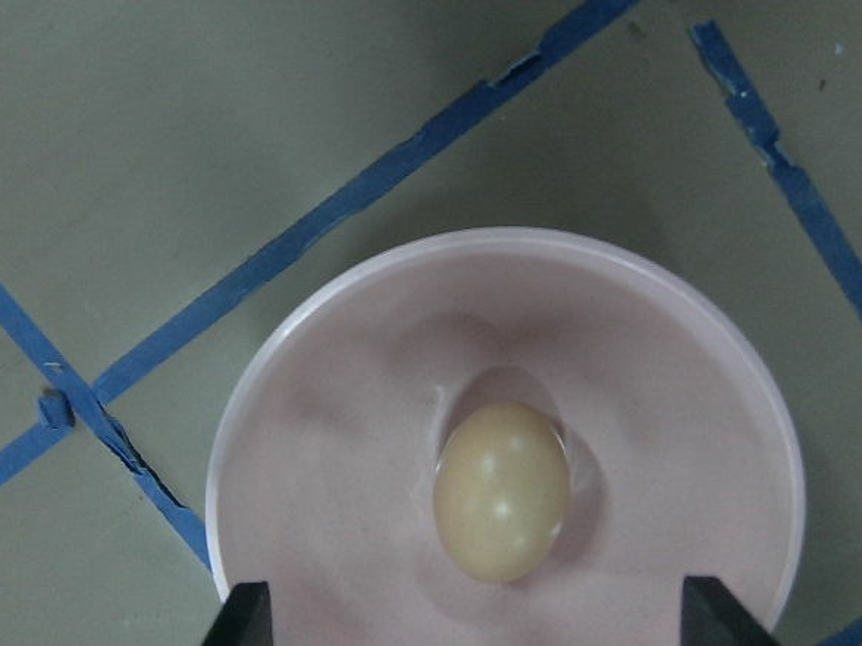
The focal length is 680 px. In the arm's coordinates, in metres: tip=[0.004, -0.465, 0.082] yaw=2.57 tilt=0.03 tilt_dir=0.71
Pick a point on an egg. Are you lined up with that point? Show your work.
Egg: at (504, 477)
Spot straight below the gripper: (461, 517)
Offset right in the image ≈ 0.013 m
Offset up in the image ≈ 0.013 m
Image right, in the arm's axes = (cos(yaw), sin(yaw)) = (cos(2.57), sin(2.57)) = (-0.841, 0.541)
Image up, in the arm's axes = (-sin(yaw), cos(yaw)) = (-0.541, -0.841)
Move = offset right · image right + offset up · image up = 0.013 · (-0.841, 0.541) + 0.013 · (-0.541, -0.841) = (-0.018, -0.004) m
Target = tip + move = (0.004, -0.465) + (-0.018, -0.004) = (-0.014, -0.469) m
Length of the move = √((-0.018)² + (-0.004)²) = 0.018 m
Lined up (within 0.02 m)? 0.018 < 0.02, so yes
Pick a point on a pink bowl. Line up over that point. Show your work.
Pink bowl: at (563, 323)
Spot straight below the gripper: (461, 517)
Offset right in the image ≈ 0.032 m
Offset up in the image ≈ 0.059 m
Image right, in the arm's axes = (cos(yaw), sin(yaw)) = (cos(2.57), sin(2.57)) = (-0.841, 0.541)
Image up, in the arm's axes = (-sin(yaw), cos(yaw)) = (-0.541, -0.841)
Move = offset right · image right + offset up · image up = 0.032 · (-0.841, 0.541) + 0.059 · (-0.541, -0.841) = (-0.059, -0.032) m
Target = tip + move = (0.004, -0.465) + (-0.059, -0.032) = (-0.055, -0.497) m
Length of the move = √((-0.059)² + (-0.032)²) = 0.067 m
Already lined up (within 0.02 m)? 0.067 ≥ 0.02, so no
